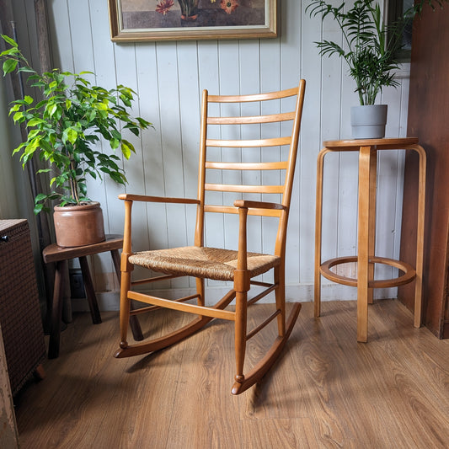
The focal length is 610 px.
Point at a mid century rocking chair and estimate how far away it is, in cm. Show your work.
Location: (219, 257)
Opposite edges: (184, 338), (269, 93)
Size in the image = sqrt((269 - 184)**2 + (338 - 93)**2) = 259 px
True size ~ 94.1 cm
Depth = focal length * true size / size in the image = 610 * 94.1 / 259 = 221.6 cm
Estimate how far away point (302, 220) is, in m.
2.687
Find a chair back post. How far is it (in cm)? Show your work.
Location: (290, 170)
Opposite edges: (278, 254), (303, 79)
Size in the image = sqrt((303 - 278)**2 + (254 - 79)**2) = 177 px
True size ~ 64.2 cm
Depth = focal length * true size / size in the image = 610 * 64.2 / 177 = 221.3 cm
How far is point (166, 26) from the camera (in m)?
2.465
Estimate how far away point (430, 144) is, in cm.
238.4
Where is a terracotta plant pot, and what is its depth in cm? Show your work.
Location: (78, 224)
Opposite edges: (55, 227), (103, 222)
Size in the image = sqrt((103 - 55)**2 + (227 - 222)**2) = 48 px
True size ~ 18.3 cm
Depth = focal length * true size / size in the image = 610 * 18.3 / 48 = 232.6 cm
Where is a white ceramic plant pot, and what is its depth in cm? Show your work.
Location: (368, 121)
Opposite edges: (352, 130), (386, 112)
Size in the image = sqrt((386 - 352)**2 + (130 - 112)**2) = 38 px
True size ~ 14.4 cm
Depth = focal length * true size / size in the image = 610 * 14.4 / 38 = 231.2 cm
